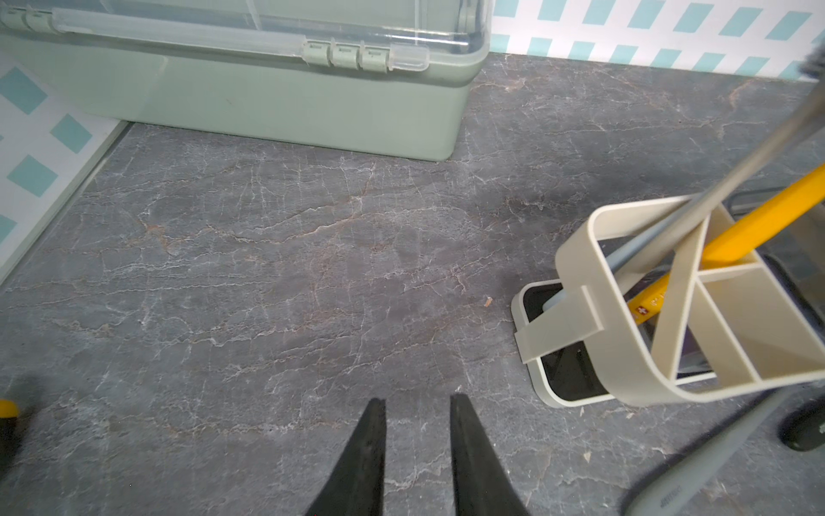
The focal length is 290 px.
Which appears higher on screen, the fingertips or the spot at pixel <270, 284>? the spot at pixel <270, 284>
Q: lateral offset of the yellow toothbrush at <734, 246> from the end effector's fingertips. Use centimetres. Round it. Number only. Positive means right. 15
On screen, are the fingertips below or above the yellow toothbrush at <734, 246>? below
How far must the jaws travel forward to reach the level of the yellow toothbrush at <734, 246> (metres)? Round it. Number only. 0.06
